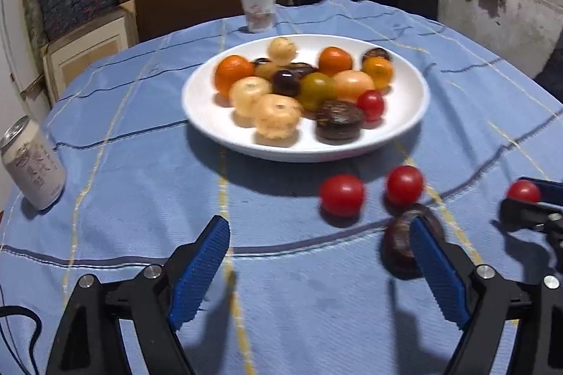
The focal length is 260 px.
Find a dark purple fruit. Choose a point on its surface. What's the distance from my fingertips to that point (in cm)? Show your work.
Where the fingertips would meet: at (317, 218), depth ≈ 13.1 cm
Dark purple fruit: at (284, 80), depth ≈ 21.9 cm
Forward = object depth - fingertip depth = 21.9 - 13.1 = 8.8 cm
Right of the fingertips ≈ -3.0 cm
Down from the fingertips ≈ -9.7 cm
Total distance = √(forward² + right² + down²) = √(8.8² + (-3.0)² + (-9.7)²) = 13.4 cm
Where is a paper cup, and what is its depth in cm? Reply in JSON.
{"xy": [258, 4], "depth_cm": 44.1}
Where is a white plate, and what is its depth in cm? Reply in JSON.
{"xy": [407, 101], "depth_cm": 25.7}
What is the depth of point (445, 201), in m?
0.183
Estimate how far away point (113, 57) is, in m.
0.469
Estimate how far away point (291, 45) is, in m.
0.308
